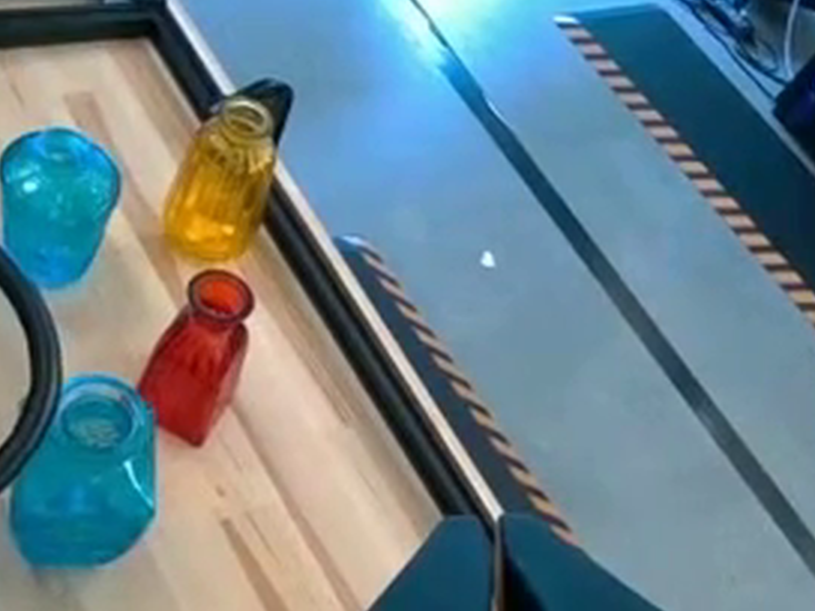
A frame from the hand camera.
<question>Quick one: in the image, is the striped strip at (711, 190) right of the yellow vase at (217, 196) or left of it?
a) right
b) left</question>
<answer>a</answer>
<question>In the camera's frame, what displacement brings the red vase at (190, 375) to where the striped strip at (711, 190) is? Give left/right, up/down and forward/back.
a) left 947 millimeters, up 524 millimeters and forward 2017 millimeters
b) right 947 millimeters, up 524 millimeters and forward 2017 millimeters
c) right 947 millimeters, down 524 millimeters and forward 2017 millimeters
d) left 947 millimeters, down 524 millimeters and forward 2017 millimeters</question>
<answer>b</answer>
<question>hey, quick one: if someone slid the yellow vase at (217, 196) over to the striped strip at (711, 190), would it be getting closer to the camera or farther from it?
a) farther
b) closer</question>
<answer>a</answer>
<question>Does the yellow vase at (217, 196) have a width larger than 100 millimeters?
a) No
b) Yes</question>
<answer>a</answer>
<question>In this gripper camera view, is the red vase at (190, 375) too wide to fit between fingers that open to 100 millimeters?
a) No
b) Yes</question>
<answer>a</answer>
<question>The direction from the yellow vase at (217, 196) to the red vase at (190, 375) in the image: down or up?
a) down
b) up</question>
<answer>a</answer>
